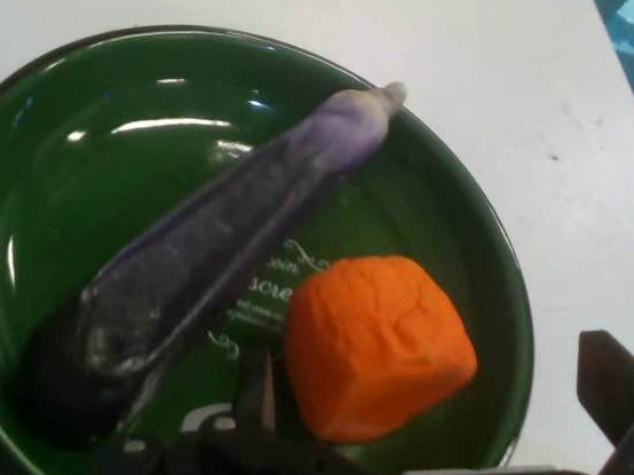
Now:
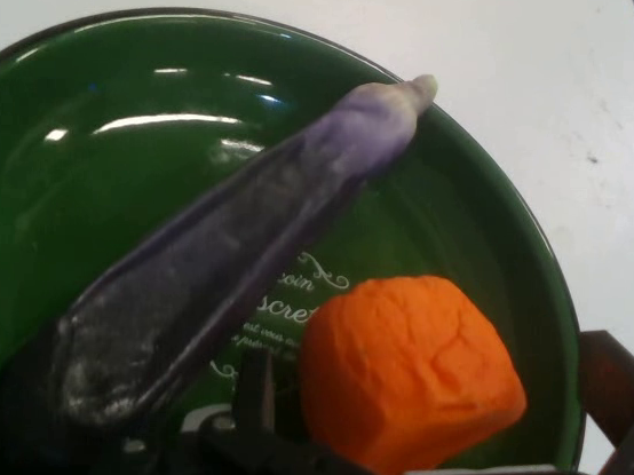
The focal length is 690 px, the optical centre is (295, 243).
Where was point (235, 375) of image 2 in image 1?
[229, 343]
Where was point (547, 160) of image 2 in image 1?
[511, 158]
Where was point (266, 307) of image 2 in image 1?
[256, 286]
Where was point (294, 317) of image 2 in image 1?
[281, 295]
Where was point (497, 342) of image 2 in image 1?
[450, 311]
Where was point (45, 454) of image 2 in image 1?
[72, 400]
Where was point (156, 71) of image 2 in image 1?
[158, 81]
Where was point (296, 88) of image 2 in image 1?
[283, 95]
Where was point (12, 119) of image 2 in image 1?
[35, 124]
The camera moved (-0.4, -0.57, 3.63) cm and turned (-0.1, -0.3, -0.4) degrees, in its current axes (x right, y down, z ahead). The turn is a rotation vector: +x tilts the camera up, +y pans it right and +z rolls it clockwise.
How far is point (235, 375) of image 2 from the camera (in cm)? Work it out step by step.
Same point in image 1: (229, 343)
Lens distortion: small
Without the rotation = (229, 343) rotated by (0.1, 0.3, 0.4) degrees = (232, 341)
Disparity in y = 341 − 375 = -34 px
Pixels from centre = 341 − 243 = 98 px
Depth = (focal length × move down − pixels from centre × move ahead) / disparity = (690 × (-0.57) − 98 × 3.63) / (-34) = (-393.3 − 355.74) / (-34) = -749.04 / (-34) = 22.0 cm
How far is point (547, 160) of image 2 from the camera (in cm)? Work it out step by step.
Same point in image 1: (511, 158)
Lens distortion: small
Without the rotation = (511, 158) rotated by (0.1, 0.3, 0.4) degrees = (516, 158)
Disparity in x = 516 − 547 = -31 px
Pixels from centre = 516 − 295 = 221 px
Depth = (focal length × move right − pixels from centre × move ahead) / disparity = (690 × (-0.4) − 221 × 3.63) / (-31) = (-276 − 802.23) / (-31) = -1078.23 / (-31) = 34.8 cm
